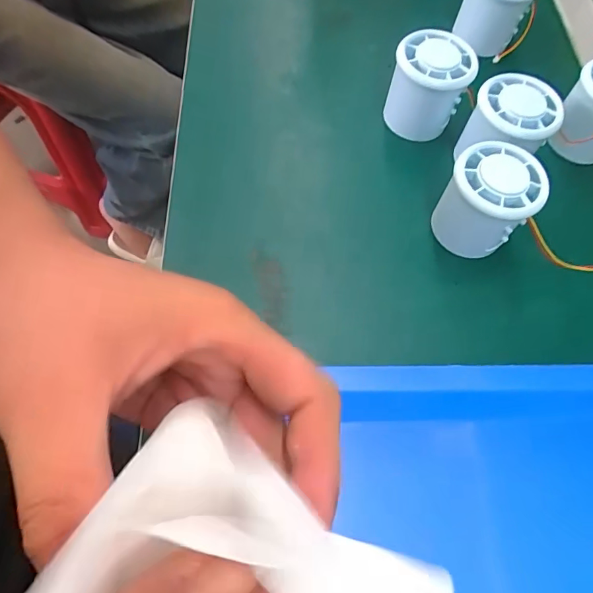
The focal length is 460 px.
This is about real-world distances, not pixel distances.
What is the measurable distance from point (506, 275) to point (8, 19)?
28.51 inches

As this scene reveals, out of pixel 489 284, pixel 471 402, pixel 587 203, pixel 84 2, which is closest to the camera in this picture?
pixel 471 402

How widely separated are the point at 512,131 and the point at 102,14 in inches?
28.55

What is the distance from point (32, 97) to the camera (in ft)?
2.36

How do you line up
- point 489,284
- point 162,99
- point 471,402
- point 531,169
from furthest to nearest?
point 162,99, point 489,284, point 531,169, point 471,402

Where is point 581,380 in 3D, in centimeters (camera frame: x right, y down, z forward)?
(15.7, 4.6, 25.5)

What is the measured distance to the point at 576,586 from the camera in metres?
0.24

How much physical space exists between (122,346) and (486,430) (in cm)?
20.4

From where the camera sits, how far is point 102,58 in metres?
0.67

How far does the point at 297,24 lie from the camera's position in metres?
0.41

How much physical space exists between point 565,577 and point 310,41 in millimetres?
430

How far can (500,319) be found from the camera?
30.3cm

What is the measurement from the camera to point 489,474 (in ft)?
0.84

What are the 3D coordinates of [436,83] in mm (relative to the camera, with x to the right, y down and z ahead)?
(95, -145, 315)

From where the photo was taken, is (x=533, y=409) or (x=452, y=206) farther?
(x=452, y=206)

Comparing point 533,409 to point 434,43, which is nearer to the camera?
point 533,409

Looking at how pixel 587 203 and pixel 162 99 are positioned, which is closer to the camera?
pixel 587 203

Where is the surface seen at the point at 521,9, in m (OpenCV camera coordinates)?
(0.188, -0.240, 0.387)

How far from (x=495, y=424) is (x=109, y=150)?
751 millimetres

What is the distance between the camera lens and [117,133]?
0.72 m

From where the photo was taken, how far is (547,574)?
0.25m

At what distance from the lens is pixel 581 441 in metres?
0.26

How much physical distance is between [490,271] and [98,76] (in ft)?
2.03
